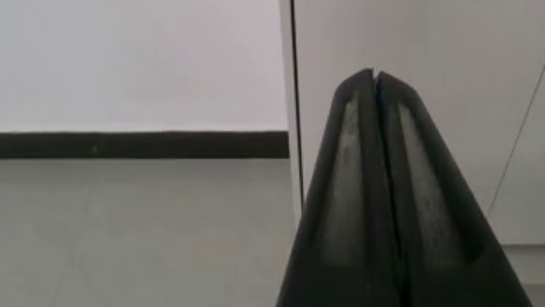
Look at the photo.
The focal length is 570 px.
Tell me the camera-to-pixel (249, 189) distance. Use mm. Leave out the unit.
1048
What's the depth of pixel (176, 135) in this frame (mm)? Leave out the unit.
1050
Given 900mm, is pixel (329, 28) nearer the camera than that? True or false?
true
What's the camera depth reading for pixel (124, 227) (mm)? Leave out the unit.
1022
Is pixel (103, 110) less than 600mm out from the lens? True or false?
false
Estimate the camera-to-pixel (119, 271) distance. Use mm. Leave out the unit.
976
